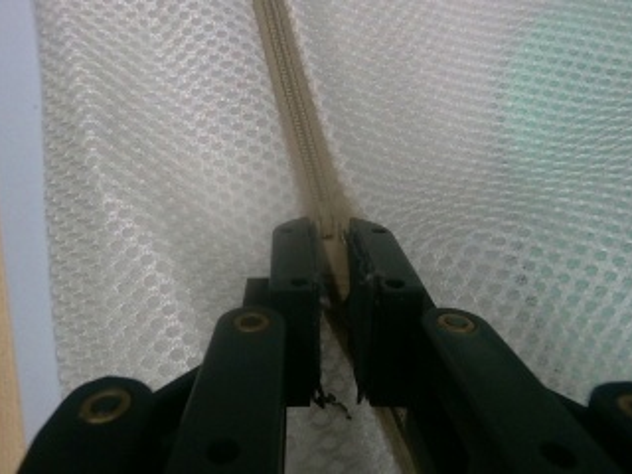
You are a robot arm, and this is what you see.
Which is at less depth: the point at x=247, y=66 or the point at x=370, y=344?
(a) the point at x=247, y=66
(b) the point at x=370, y=344
b
Determine whether the point at x=299, y=97 is positioned at a distance of less than 28 cm from the camera.
(a) No
(b) Yes
b
how about the point at x=139, y=322, is it farther than 20 cm from the camera
(a) No
(b) Yes
a
Give the 3D distance separating the point at x=459, y=119 and the point at x=247, y=66.
(a) 12.8 cm
(b) 6.9 cm
b
How far does the point at x=109, y=85 lie from the point of view of this shot?
(a) 12.9 cm
(b) 27.6 cm
a
Tell me how far into the scene the point at x=553, y=127 sits, measured from the camera.
(a) 4.7 cm
(b) 6.7 cm
(c) 14.0 cm
(d) 9.7 cm
c
